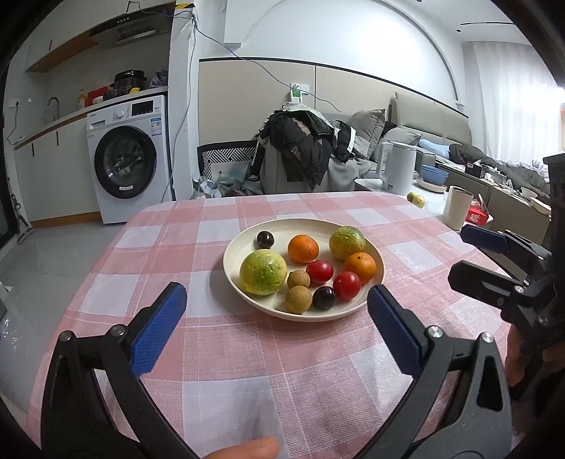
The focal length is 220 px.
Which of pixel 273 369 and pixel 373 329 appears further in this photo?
pixel 373 329

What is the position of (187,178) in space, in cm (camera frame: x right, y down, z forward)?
(-57.7, -27.4, 131.4)

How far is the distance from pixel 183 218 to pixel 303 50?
193.0cm

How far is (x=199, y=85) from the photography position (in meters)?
1.478

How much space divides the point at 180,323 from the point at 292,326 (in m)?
0.112

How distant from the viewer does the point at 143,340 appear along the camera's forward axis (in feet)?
0.202

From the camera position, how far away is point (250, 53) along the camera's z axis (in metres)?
1.447

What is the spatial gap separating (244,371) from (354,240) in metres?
0.192

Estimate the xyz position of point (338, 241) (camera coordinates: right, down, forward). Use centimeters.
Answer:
(7.8, 2.6, 26.5)

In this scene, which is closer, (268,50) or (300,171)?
(300,171)

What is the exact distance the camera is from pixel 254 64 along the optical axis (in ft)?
4.882

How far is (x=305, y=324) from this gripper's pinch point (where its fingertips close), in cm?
9.7

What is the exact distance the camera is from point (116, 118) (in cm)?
96.8

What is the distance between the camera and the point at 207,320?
0.635 feet

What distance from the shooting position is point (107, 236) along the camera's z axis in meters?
1.175

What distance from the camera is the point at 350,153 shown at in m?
1.271

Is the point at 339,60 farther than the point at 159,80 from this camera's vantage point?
Yes

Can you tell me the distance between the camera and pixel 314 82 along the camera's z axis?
164.2 cm

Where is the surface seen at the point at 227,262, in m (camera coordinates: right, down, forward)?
(-0.057, 0.048, 0.245)

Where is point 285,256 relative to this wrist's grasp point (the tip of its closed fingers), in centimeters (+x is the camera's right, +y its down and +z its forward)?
(1.3, 1.3, 15.9)

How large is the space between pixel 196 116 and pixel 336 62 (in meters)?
1.374

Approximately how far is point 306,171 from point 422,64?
2424 mm

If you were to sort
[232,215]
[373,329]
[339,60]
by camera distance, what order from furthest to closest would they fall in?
1. [339,60]
2. [232,215]
3. [373,329]

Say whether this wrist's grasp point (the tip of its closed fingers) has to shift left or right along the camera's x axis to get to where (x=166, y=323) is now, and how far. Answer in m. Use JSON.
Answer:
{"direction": "left", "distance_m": 0.050}

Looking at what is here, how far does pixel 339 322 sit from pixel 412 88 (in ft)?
9.059

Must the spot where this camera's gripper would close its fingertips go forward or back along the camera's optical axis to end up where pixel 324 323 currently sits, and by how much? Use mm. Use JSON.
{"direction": "forward", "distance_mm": 64}

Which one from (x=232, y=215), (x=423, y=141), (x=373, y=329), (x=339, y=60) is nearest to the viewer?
(x=373, y=329)
